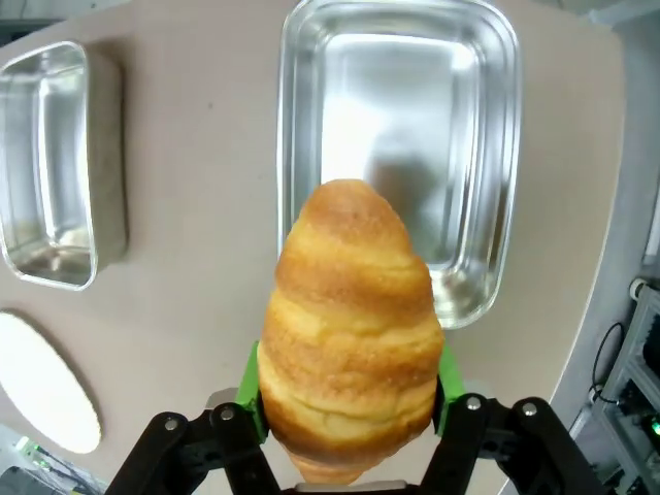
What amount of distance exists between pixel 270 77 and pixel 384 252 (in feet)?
0.603

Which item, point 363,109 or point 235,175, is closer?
point 363,109

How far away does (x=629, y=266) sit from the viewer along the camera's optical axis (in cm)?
106.5

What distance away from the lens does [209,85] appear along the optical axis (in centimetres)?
23.4

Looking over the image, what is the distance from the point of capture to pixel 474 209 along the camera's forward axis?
0.231m

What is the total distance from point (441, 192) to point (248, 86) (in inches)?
5.90

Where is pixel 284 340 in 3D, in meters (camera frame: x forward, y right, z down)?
(0.101, -0.013, 0.024)

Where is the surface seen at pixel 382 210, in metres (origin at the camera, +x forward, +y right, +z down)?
(0.101, 0.014, -0.012)

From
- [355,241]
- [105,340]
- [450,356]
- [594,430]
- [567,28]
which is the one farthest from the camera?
[594,430]

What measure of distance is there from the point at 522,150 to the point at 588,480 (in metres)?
0.216

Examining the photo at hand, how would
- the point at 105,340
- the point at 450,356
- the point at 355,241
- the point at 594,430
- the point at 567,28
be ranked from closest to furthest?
the point at 355,241 < the point at 450,356 < the point at 567,28 < the point at 105,340 < the point at 594,430

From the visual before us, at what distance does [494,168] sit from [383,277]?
14.1 centimetres

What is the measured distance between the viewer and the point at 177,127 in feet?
0.809

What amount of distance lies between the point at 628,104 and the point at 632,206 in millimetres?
356

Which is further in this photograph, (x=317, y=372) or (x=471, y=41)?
(x=471, y=41)

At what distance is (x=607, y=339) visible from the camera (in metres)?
1.163

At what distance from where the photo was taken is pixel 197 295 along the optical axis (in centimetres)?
28.8

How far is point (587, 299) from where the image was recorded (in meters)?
0.250

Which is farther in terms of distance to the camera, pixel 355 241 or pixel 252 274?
pixel 252 274

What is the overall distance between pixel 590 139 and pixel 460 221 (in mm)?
119

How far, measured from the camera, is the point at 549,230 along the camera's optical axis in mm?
238

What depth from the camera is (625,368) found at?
105.5cm

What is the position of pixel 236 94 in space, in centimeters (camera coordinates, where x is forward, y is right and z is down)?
(23.4, -6.4, -11.0)
